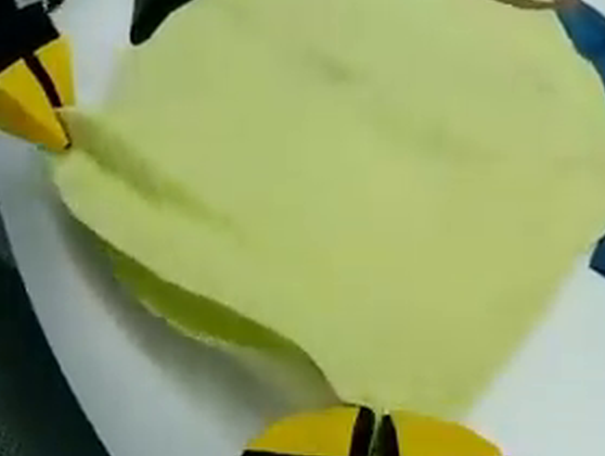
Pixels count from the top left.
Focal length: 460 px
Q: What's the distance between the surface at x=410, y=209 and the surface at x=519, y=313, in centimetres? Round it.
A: Roughly 8 centimetres.
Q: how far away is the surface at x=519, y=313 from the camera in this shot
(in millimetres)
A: Roughly 191 millimetres.
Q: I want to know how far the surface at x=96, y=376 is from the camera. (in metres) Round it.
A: Roughly 0.20 metres.
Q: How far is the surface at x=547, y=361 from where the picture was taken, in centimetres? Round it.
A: Roughly 18 centimetres.
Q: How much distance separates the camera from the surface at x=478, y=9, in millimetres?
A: Roughly 319 millimetres.
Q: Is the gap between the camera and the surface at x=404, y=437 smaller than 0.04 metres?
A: No.
